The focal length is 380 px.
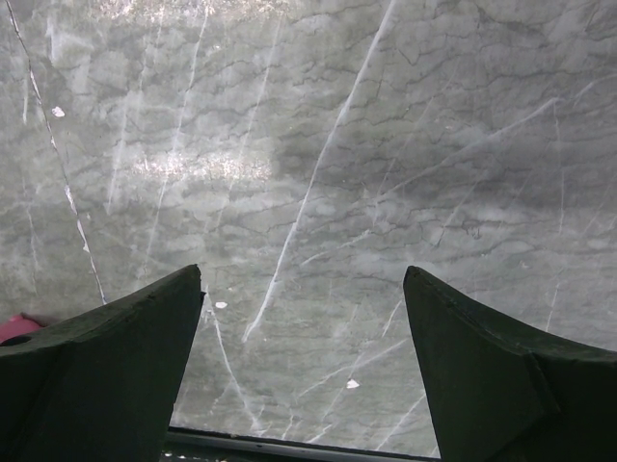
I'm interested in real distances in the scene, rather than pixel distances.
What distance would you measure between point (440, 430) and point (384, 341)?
0.14m

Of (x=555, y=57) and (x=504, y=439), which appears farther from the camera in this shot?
(x=555, y=57)

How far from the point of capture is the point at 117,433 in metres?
0.09

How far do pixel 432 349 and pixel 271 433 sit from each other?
0.783 feet

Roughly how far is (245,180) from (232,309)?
3.57 inches

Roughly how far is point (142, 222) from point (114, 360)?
0.15 meters

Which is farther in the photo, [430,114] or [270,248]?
[270,248]

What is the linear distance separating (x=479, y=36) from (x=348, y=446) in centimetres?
29.2

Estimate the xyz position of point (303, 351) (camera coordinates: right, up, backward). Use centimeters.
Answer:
(-0.9, -8.3, -25.6)

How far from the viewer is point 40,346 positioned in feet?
0.23

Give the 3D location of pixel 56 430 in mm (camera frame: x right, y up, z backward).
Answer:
(-48, -37, -69)

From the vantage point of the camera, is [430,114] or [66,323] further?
[430,114]

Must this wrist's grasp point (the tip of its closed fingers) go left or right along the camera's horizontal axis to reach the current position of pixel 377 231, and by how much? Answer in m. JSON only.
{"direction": "right", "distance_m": 0.039}

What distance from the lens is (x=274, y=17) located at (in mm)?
167

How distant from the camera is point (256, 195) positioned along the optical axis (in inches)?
8.18

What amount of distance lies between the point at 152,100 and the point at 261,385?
0.669 feet

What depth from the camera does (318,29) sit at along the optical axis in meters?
0.17

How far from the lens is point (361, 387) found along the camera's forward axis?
26.4 cm

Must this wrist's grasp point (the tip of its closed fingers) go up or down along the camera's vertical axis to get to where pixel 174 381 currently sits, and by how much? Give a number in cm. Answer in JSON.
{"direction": "down", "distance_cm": 3.1}

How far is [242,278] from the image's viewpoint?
0.23 meters

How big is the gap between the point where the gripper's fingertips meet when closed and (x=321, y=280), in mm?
80

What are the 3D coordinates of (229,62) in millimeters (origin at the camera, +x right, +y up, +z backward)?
(-40, 79, -178)

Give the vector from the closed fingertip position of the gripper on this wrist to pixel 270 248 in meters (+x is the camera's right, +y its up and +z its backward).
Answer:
(-0.021, 0.007, -0.073)

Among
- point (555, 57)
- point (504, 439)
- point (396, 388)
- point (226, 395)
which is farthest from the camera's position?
point (226, 395)

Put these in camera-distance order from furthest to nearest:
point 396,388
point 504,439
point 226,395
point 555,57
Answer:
point 226,395
point 396,388
point 555,57
point 504,439

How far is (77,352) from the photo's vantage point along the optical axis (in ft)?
0.24

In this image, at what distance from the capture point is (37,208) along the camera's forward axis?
0.23 meters
